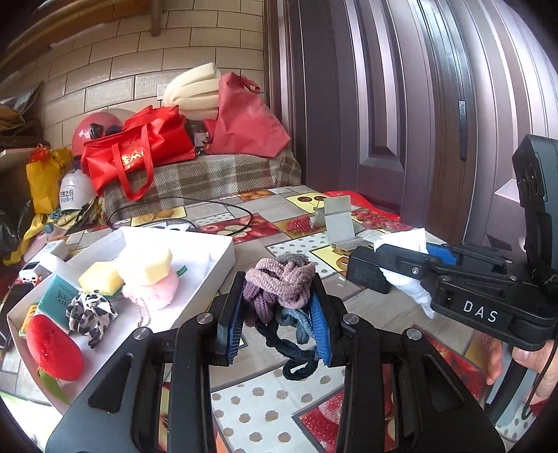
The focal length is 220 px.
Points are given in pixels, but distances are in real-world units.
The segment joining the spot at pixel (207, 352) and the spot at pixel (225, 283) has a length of 0.21 metres.
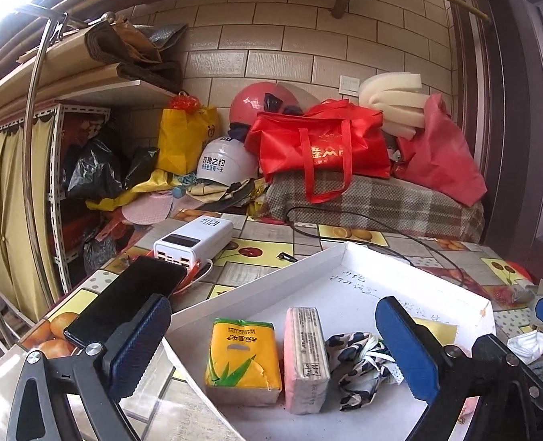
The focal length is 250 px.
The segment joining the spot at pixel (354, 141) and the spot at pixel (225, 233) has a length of 0.43 metres.
